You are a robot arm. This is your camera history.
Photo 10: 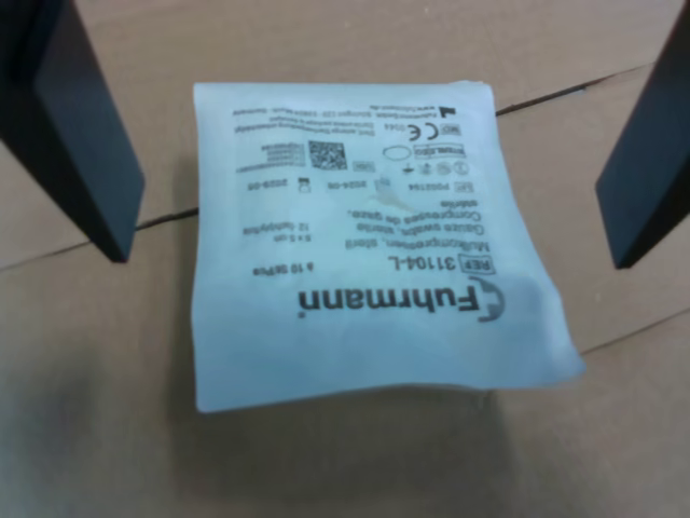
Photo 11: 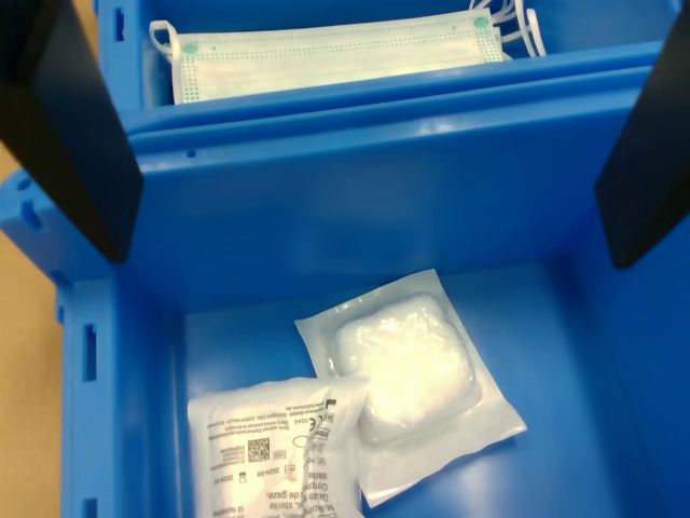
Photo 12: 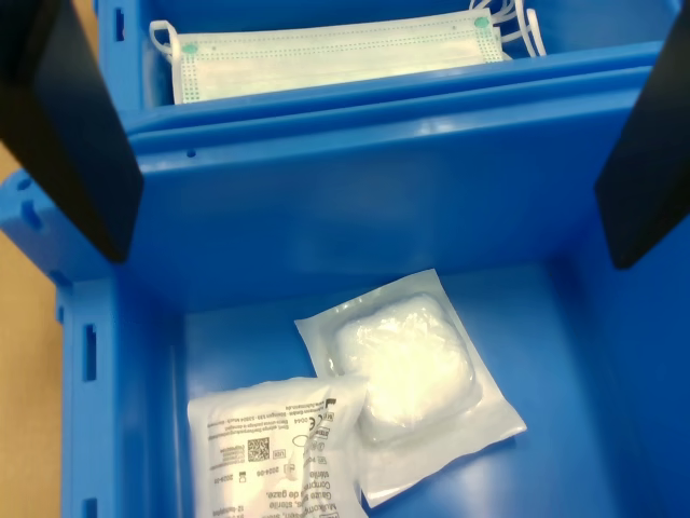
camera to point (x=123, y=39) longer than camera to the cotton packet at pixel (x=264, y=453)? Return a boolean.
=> true
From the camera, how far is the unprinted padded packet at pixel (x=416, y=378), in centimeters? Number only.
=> 27.2
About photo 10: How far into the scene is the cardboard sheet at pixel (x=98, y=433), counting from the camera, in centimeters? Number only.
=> 14.2
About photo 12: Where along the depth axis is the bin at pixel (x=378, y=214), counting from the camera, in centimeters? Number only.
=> 25.9
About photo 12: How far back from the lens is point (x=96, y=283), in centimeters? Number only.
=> 24.6
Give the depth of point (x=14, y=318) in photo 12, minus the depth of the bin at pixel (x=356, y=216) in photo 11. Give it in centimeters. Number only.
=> 4.1
